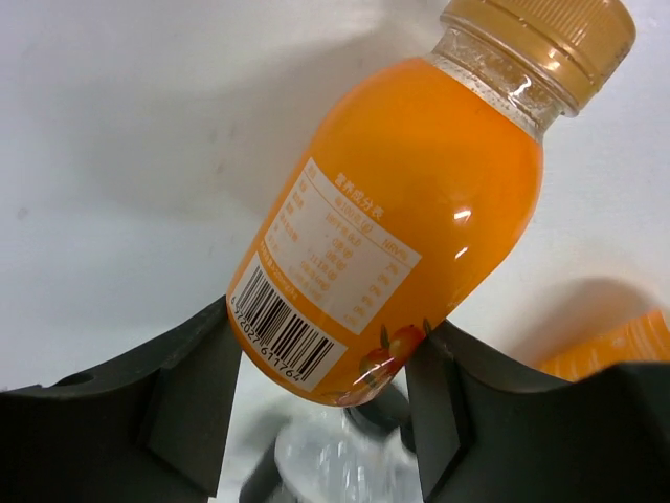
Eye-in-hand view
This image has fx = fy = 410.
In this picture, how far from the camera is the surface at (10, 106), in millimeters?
148 millimeters

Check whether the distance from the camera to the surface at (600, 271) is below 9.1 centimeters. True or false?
false

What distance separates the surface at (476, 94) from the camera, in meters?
0.091 meters

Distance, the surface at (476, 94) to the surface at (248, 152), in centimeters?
9.7 centimeters

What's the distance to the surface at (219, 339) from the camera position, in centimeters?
11.5 centimeters

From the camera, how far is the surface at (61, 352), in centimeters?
21.0 centimeters

